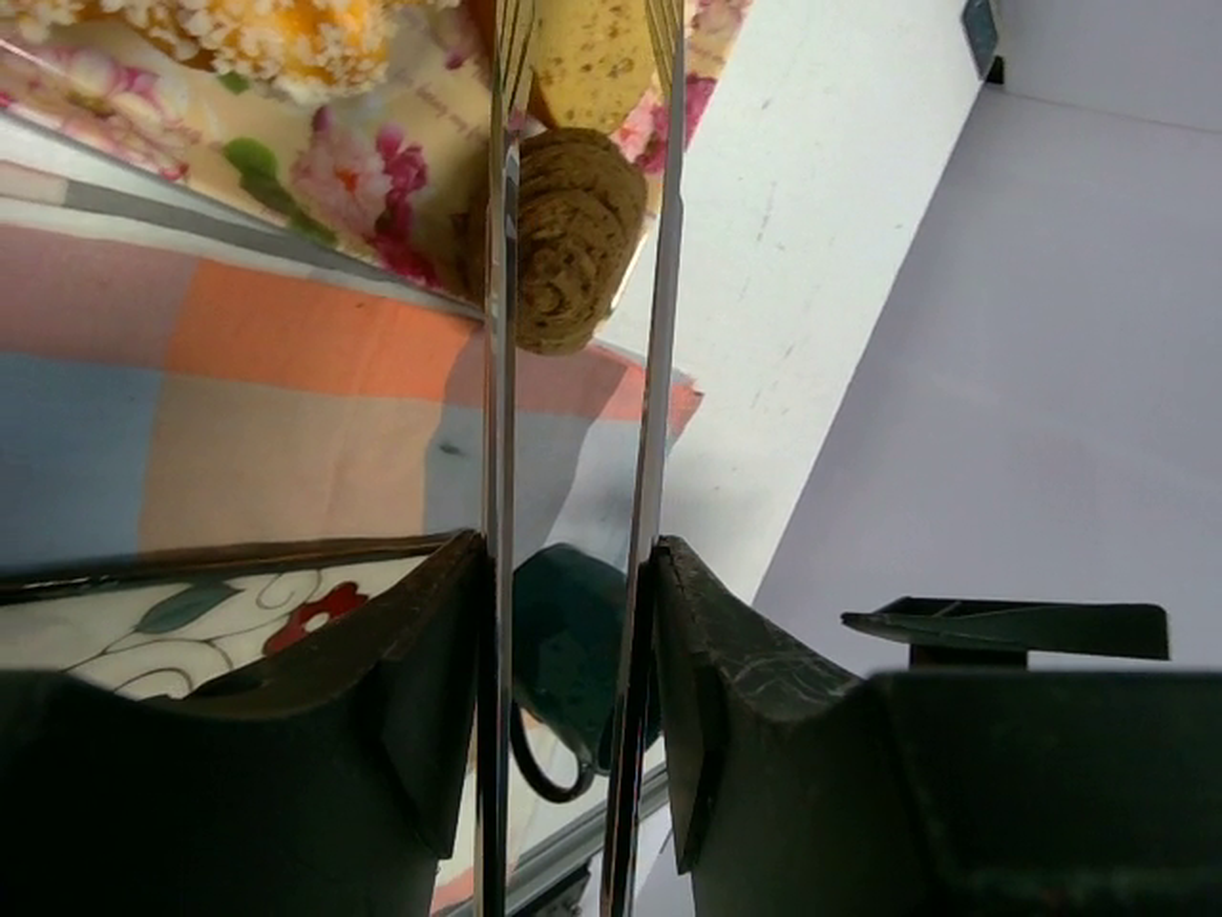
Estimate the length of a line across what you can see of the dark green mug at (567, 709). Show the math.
Physical size ~ 13.0 cm
Edge pixels: (565, 801), (571, 547)
Apparent size = sqrt((571 - 565)**2 + (801 - 547)**2) = 254 px
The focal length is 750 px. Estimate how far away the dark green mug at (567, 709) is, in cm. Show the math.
Depth = focal length * physical size / apparent size = 750 * 13.0 / 254 = 38.4 cm
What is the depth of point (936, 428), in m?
0.688
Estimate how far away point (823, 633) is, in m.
0.742
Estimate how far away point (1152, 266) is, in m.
0.598
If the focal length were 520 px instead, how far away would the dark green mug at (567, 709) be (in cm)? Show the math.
Depth = focal length * physical size / apparent size = 520 * 13.0 / 254 = 26.6 cm
